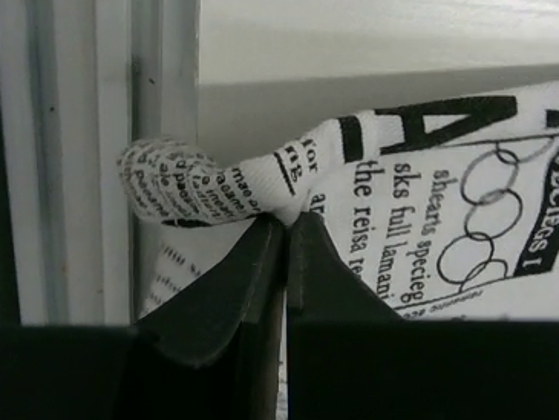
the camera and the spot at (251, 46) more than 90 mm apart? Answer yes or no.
Yes.
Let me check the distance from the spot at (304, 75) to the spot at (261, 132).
21 mm.
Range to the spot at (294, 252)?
112 mm.
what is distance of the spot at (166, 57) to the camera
164 mm.
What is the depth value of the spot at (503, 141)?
169 mm.
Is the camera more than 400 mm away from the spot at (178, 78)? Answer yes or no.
No.
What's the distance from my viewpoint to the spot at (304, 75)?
164 mm.
